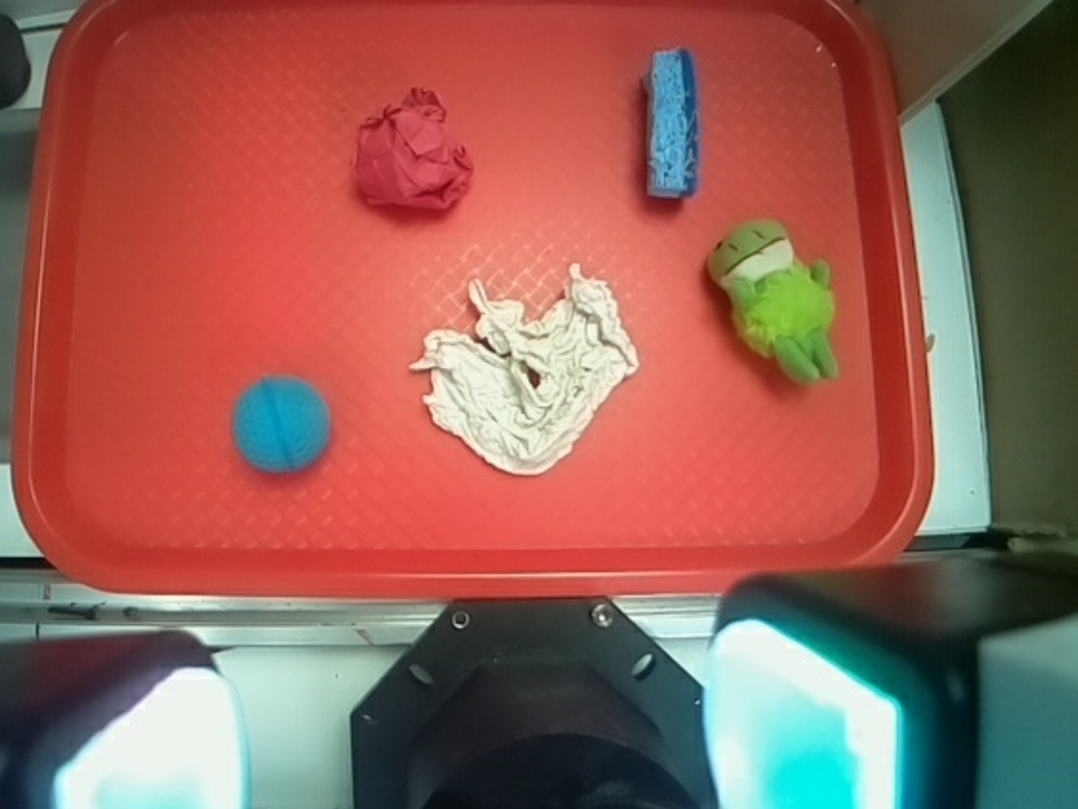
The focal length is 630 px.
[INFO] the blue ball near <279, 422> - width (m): 0.042
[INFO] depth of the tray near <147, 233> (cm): 30.5
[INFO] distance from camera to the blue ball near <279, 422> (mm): 273
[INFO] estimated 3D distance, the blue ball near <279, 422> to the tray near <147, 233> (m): 0.125
